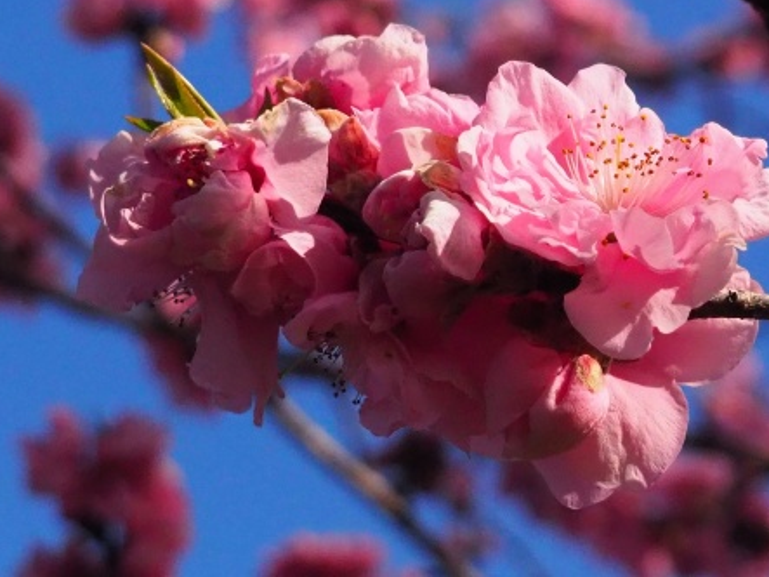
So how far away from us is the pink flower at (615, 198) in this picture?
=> approximately 28.9 cm
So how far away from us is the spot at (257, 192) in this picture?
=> approximately 27.4 cm
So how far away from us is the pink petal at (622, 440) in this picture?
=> approximately 28.1 cm
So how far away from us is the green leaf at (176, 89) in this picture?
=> approximately 28.9 cm
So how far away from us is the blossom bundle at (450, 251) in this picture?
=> approximately 25.7 cm
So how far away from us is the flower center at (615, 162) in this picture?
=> approximately 28.9 cm
